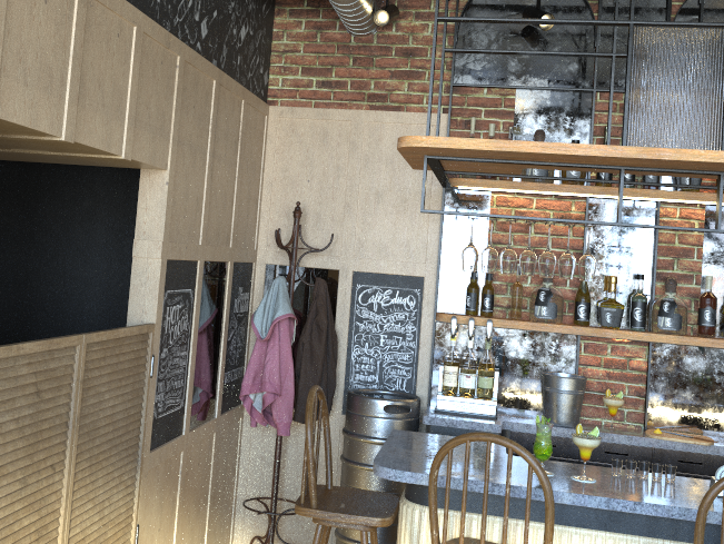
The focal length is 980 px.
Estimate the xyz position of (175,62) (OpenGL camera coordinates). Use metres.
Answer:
(-0.74, 0.83, -3.79)

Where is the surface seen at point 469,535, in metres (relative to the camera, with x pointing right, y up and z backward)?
(0.38, -0.94, -3.66)

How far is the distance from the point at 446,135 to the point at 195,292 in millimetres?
1717

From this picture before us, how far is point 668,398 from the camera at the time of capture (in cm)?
513

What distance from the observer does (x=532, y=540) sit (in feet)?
11.9

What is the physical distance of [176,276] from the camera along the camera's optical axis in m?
4.05

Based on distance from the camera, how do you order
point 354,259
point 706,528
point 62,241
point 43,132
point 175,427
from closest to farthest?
point 43,132, point 706,528, point 175,427, point 62,241, point 354,259

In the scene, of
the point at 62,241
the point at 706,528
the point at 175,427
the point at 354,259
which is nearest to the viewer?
the point at 706,528

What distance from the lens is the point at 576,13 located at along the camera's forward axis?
518 cm

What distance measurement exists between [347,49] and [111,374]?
102 inches

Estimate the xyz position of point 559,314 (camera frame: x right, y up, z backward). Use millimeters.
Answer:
(985, -205, -5069)

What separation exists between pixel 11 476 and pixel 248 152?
2.62 meters

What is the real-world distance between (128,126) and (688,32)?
82.7 inches

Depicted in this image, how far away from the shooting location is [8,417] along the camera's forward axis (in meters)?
2.69

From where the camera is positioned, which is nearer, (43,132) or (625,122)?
(43,132)

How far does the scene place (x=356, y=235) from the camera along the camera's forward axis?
17.5 ft

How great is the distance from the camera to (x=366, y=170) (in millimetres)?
5327

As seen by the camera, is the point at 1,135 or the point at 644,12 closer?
the point at 1,135

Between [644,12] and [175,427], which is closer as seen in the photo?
[175,427]

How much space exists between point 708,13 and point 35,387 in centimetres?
390

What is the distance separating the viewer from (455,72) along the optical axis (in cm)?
526

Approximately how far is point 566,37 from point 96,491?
3.34m

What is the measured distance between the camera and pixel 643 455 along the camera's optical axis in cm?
491
